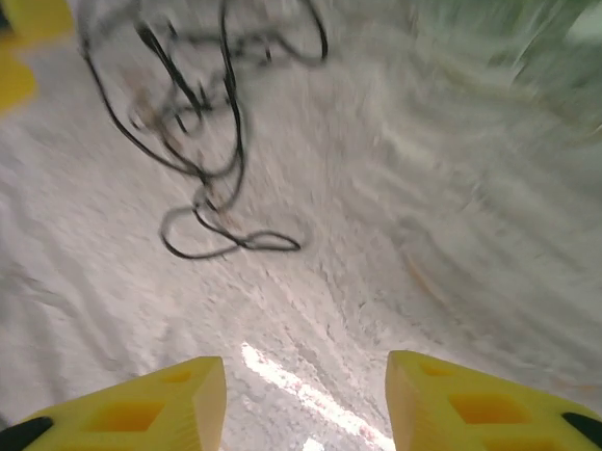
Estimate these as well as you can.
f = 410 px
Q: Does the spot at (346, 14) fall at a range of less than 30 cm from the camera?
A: yes
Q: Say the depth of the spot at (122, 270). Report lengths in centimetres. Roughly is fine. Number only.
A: 22
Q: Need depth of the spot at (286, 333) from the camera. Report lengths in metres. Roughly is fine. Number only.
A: 0.18
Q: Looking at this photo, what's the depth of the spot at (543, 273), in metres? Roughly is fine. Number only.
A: 0.14
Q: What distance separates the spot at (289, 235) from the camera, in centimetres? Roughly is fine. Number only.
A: 18
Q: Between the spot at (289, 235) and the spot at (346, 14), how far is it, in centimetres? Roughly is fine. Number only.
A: 10
